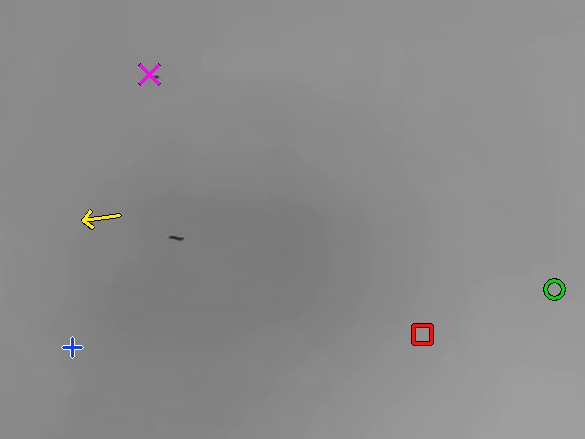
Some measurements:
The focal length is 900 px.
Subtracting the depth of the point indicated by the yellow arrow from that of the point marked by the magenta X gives 75 millimetres.
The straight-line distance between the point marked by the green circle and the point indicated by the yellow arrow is 250 millimetres.
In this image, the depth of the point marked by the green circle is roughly 487 millimetres.
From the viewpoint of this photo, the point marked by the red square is 459 millimetres away.
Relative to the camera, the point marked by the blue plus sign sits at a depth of 428 millimetres.
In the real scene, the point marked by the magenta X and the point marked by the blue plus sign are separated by 194 millimetres, point to point.
